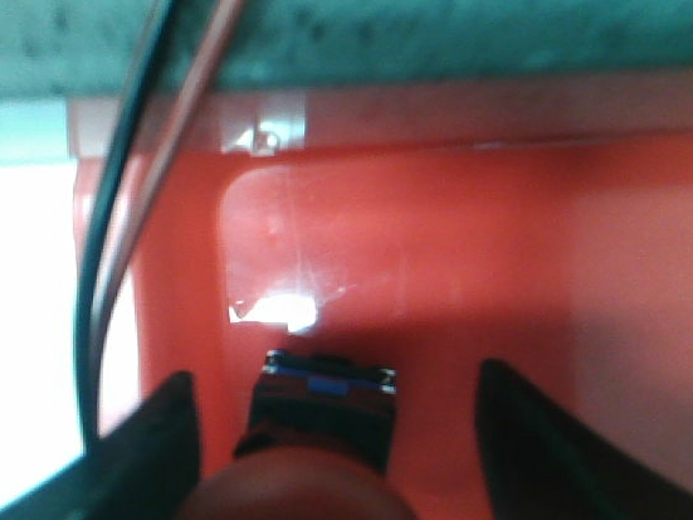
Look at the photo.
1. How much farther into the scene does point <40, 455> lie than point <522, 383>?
2.0 in
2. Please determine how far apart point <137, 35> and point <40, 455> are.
5.0 in
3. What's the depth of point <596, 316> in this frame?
6.1 in
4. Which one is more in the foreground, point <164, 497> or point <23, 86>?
Point <23, 86>
